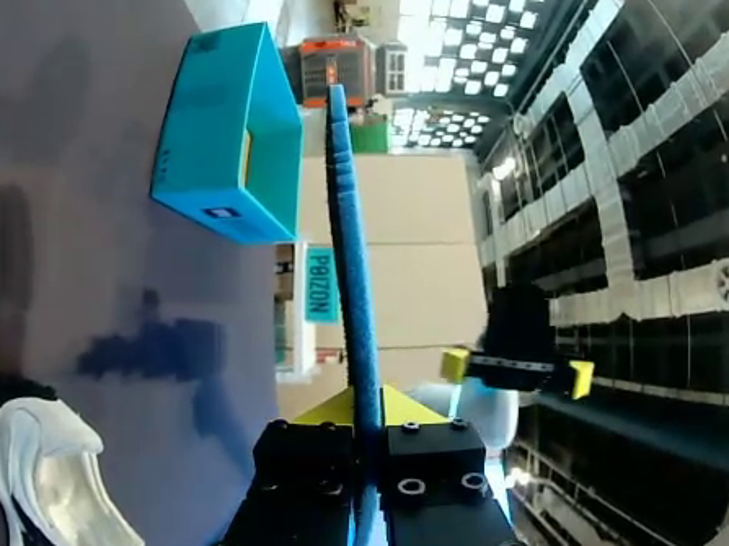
Let me know the depth of the surface at (157, 380). In m, please. Use a full sentence. The image puts the surface at (157, 380) at a depth of 0.41 m.
Check whether the distance from the camera to the surface at (542, 269) exceeds 10 m. (yes/no) No.
Which is the more distant of the surface at (504, 405) and the surface at (576, 31)? Use a full sentence. Measured from the camera, the farther of the surface at (504, 405) and the surface at (576, 31) is the surface at (576, 31).
Determine the distance from the surface at (576, 31) to the surface at (633, 88). In m, please. Use a full sentence. Measured in 3D, the distance from the surface at (576, 31) to the surface at (633, 88) is 2.46 m.
How far do you reckon the surface at (193, 405) is from the surface at (157, 380)? In m, please. Use a full sentence. Measured point to point, the surface at (193, 405) and the surface at (157, 380) are 0.12 m apart.
Say which is nearer to the lens: the surface at (472, 320) or the surface at (633, 88). Use a full sentence. Between the surface at (472, 320) and the surface at (633, 88), the lens is nearest to the surface at (472, 320).
